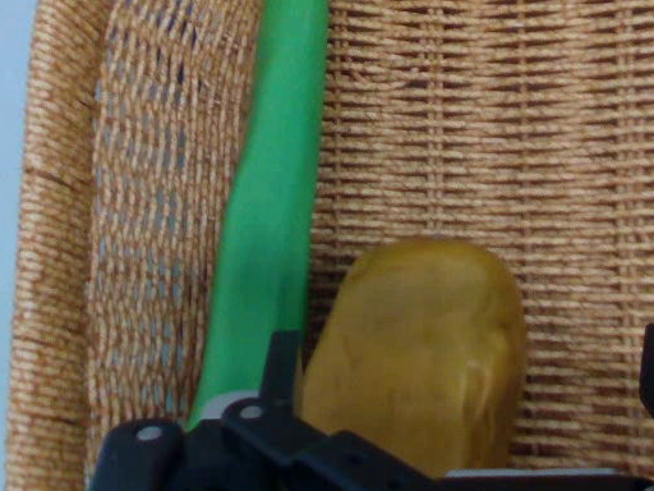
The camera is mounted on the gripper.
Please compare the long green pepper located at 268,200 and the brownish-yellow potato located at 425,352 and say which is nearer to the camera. the brownish-yellow potato
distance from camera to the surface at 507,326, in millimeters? 201 millimeters
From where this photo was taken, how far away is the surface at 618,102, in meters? 0.24 meters
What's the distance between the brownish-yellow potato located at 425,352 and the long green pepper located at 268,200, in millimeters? 68 millimeters
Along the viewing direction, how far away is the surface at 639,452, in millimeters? 222 millimeters
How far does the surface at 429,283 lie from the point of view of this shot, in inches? 8 inches
